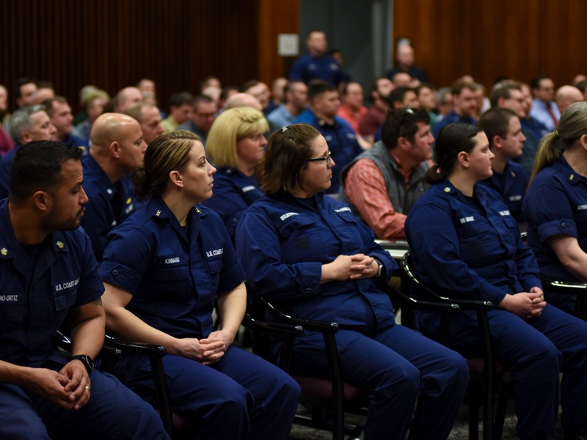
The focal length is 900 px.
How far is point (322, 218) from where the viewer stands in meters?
3.31

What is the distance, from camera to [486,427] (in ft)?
10.8

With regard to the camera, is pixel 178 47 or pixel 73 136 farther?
pixel 178 47

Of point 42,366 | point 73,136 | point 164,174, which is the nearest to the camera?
point 42,366

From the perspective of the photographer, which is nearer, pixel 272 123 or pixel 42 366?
pixel 42 366

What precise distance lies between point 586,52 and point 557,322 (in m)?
9.49

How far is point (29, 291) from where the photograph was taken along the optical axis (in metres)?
2.40

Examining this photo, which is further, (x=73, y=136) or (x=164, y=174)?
(x=73, y=136)

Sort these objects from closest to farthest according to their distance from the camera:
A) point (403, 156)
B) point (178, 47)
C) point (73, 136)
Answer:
point (403, 156), point (73, 136), point (178, 47)

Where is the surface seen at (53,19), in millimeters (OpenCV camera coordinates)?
(-3083, -2584, 11457)

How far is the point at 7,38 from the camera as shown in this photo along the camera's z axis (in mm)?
10992

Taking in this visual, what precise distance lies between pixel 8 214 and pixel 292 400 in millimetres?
1029

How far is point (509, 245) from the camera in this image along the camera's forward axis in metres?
3.53

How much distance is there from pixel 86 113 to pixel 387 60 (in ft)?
18.3

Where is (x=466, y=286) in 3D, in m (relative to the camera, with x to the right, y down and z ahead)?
(0.65, 0.25, 3.37)

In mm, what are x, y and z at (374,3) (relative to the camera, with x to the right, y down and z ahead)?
(1246, -3346, 13888)

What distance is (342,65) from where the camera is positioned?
13.8 meters

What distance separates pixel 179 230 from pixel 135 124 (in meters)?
1.33

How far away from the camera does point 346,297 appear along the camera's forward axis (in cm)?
319

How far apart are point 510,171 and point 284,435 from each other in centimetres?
260

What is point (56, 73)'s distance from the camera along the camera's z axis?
1158cm

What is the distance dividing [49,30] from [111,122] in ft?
26.4

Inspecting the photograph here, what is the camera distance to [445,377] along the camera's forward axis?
9.95 ft
